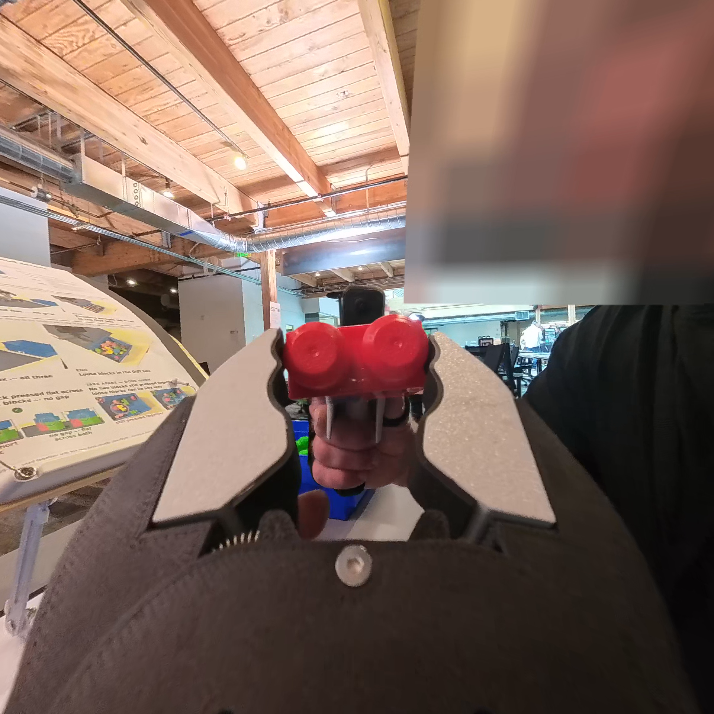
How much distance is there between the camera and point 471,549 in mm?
51

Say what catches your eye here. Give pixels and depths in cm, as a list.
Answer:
- silver duct [309, 231]: 420.8 cm
- wooden plank ceiling [216, 77]: 221.1 cm
- red block [353, 361]: 12.9 cm

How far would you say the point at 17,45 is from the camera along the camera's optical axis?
6.920 feet

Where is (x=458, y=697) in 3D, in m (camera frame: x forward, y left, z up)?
(0.037, -0.013, -0.042)

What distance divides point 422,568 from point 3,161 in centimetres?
526.3

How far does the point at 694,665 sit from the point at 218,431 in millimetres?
334

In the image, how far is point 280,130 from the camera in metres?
3.059

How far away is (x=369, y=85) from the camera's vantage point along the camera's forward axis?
274.6 centimetres

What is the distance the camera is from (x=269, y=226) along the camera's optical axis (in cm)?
480.8

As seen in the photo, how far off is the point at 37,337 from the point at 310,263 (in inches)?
192.96

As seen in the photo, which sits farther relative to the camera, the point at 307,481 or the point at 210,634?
the point at 307,481

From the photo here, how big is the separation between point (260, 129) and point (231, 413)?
3.469 meters

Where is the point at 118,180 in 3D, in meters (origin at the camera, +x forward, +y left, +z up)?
(2.924, 2.329, 1.726)

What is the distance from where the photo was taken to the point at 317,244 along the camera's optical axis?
498.5 cm

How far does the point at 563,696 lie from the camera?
0.037 meters

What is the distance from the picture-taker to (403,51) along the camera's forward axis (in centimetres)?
239.3

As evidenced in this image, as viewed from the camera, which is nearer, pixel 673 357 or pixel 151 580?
pixel 151 580
